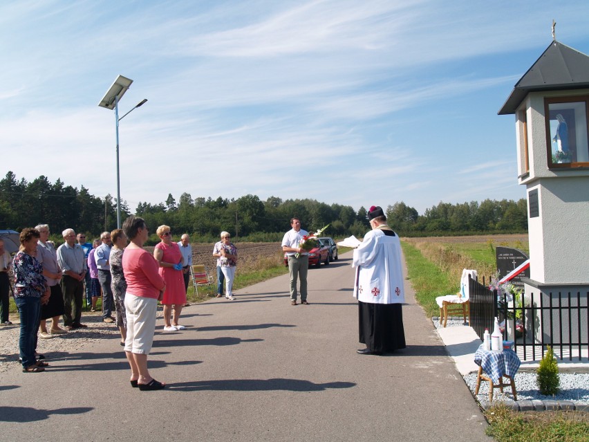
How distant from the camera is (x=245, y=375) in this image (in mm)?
6305

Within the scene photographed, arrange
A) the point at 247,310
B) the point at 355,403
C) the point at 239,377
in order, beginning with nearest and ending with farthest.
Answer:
1. the point at 355,403
2. the point at 239,377
3. the point at 247,310

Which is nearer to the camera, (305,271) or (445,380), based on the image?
(445,380)

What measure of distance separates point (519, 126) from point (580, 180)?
143cm

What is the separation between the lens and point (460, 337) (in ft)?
27.6

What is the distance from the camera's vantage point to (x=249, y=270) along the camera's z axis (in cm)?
2470

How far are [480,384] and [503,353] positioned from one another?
834 mm

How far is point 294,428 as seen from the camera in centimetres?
462

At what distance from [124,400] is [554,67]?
6.98 m

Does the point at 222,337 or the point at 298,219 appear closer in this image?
the point at 222,337

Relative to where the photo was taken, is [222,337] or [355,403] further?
[222,337]

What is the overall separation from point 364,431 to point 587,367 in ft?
10.9

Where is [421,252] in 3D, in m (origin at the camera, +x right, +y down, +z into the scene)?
(10.31, 2.53, 41.72)

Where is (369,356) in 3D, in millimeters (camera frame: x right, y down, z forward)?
(1058, 1912, 7242)

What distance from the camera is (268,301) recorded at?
13.5m

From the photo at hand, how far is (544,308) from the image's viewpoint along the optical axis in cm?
649

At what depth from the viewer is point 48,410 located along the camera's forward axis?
5242 mm

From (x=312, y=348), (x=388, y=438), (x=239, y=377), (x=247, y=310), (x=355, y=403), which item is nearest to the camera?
(x=388, y=438)

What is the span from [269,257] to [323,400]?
2501 cm

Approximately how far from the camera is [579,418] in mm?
4648

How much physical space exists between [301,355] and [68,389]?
9.93 ft

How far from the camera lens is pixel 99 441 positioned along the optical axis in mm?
4402

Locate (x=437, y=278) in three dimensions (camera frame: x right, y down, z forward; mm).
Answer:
(5284, 2114, 18906)
